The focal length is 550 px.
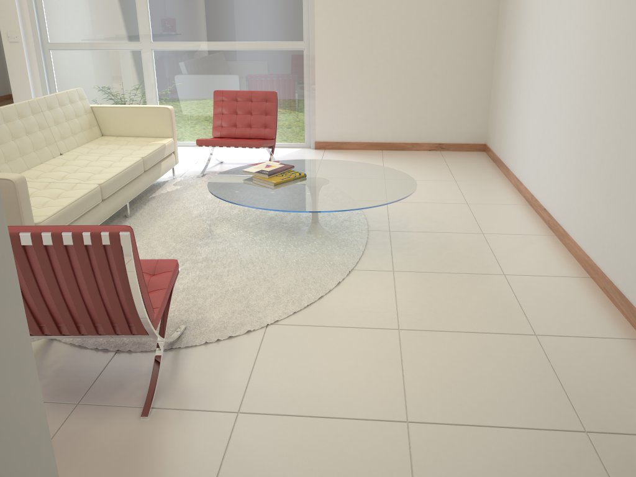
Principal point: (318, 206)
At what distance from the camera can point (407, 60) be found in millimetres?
6365

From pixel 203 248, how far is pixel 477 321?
6.40ft

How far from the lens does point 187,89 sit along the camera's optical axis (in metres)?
6.77

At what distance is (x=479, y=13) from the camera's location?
6131 mm

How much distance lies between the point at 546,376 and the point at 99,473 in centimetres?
191

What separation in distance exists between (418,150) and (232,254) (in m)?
3.55

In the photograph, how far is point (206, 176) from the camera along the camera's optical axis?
18.5 feet

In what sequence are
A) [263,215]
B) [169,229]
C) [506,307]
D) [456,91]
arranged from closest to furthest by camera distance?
[506,307]
[169,229]
[263,215]
[456,91]

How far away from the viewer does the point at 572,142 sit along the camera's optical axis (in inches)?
151

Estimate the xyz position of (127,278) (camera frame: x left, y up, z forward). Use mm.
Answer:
(746, -284, 2154)

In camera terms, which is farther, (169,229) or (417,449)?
(169,229)

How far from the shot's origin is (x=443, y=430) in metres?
2.19

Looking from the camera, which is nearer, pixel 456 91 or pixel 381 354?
pixel 381 354

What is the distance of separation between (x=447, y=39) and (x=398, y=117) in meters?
1.03

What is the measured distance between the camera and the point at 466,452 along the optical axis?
2.08 meters

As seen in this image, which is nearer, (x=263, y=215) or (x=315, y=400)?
(x=315, y=400)

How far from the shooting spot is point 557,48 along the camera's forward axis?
419cm

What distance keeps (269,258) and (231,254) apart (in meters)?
0.27

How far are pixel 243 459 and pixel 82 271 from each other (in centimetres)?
94

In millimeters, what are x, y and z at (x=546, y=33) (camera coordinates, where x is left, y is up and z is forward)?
(-1850, 1392, 4445)

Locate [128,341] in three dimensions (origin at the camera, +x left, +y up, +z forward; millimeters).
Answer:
(961, -688, 2785)

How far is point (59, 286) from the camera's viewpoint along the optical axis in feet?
7.18

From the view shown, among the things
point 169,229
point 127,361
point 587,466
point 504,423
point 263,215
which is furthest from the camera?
point 263,215
